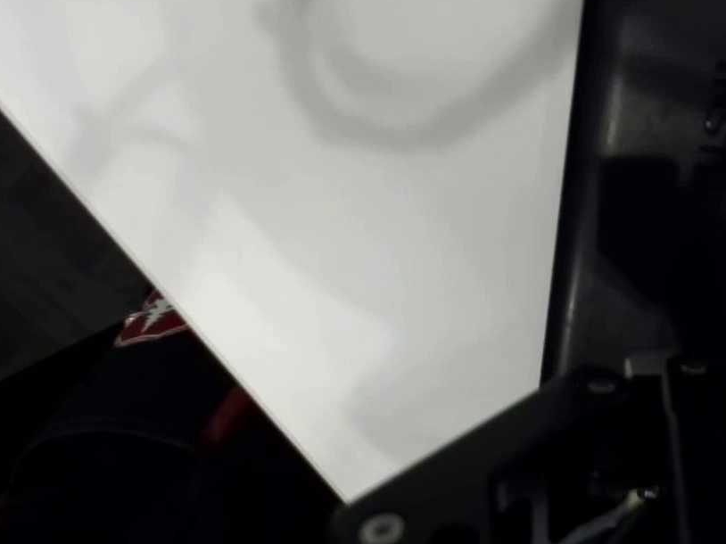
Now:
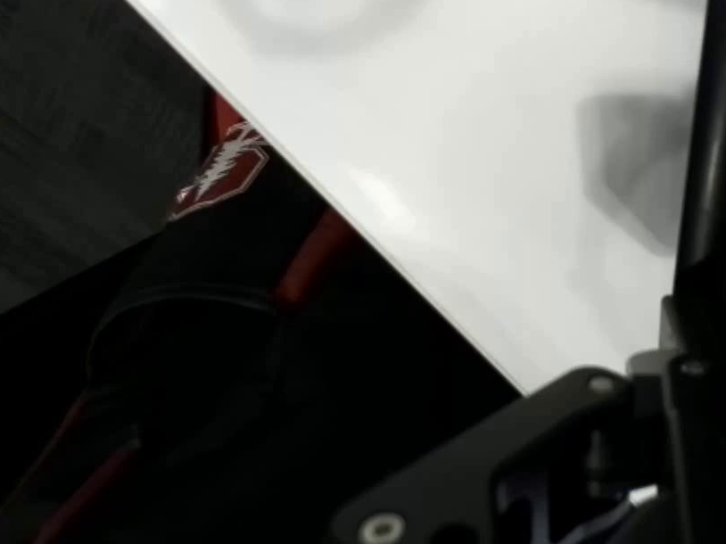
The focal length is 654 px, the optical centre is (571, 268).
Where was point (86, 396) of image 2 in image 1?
[6, 506]
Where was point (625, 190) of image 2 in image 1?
hidden
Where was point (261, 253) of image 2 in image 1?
[193, 396]
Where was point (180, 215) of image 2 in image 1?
[127, 342]
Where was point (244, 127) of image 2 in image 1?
hidden
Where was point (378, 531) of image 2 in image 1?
on the gripper
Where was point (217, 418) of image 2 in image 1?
out of view
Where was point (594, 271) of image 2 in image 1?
hidden
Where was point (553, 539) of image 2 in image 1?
on the gripper
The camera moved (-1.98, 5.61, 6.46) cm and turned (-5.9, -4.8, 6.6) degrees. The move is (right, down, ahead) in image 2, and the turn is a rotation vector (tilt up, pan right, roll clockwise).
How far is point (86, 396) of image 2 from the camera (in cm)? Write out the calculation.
Match in image 1: (6, 506)
Lens distortion: small
Corrected for the turn = (6, 506) rotated by (5.9, 4.8, -6.6) degrees = (136, 474)
Shift in y = 474 - 396 = 78 px
Pixels from centre = 474 - 268 = 206 px
Depth = (focal length * move down - pixels from centre * move ahead) / shift = (654 * 5.61 - 206 * 6.46) / 78 = (3668.94 - 1330.76) / 78 = 2338.18 / 78 = 30.0 cm
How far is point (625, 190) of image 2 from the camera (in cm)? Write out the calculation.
Match in image 1: hidden, so can't triangulate
Estimated depth ~ 17.9 cm
